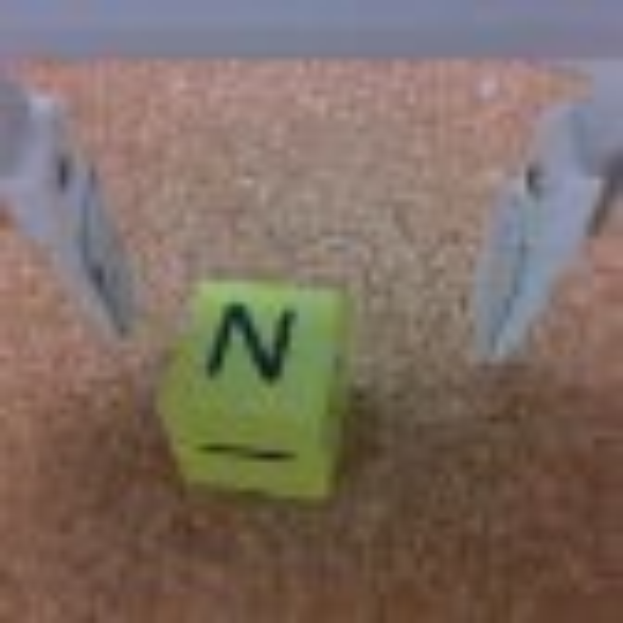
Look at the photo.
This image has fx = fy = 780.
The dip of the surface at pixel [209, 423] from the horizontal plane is 88°.
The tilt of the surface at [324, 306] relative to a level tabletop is 1°.
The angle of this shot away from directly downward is 41°.
